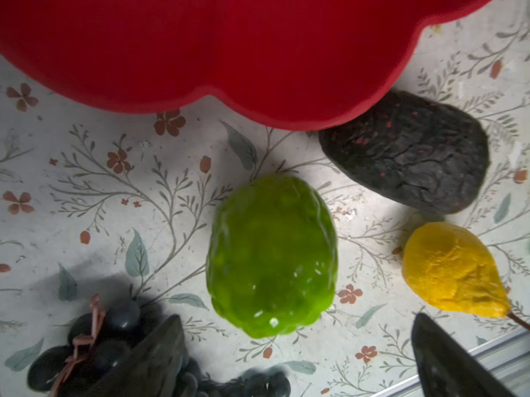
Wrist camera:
Sweeping the gripper from the image's right edge toward its left edge, which object does it meet first, the ridged bright green ball or the small yellow fruit at 445,266?
The small yellow fruit.

Scanning the photo from right to left, which object comes up first: the small yellow fruit at 445,266 or the ridged bright green ball?
The small yellow fruit.

If the lens is focused on the small yellow fruit at 445,266, should I tell the photographer to turn the focus farther or nearer to sharpen the ridged bright green ball?
Nearer.

